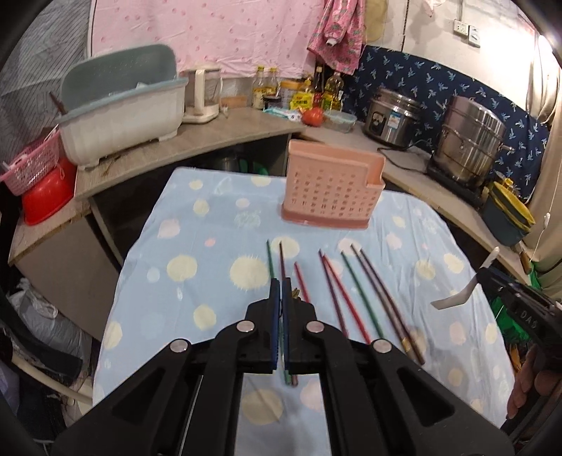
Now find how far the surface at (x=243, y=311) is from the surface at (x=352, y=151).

339 millimeters

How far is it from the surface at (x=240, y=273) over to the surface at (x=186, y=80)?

562 millimeters

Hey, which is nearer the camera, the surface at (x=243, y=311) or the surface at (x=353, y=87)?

the surface at (x=243, y=311)

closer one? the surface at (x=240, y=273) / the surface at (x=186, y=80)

the surface at (x=240, y=273)

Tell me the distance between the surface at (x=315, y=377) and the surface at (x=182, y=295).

214 millimeters

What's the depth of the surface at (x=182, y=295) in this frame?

278 millimeters

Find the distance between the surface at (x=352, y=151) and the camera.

381 millimeters

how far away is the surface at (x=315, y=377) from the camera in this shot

218 millimeters

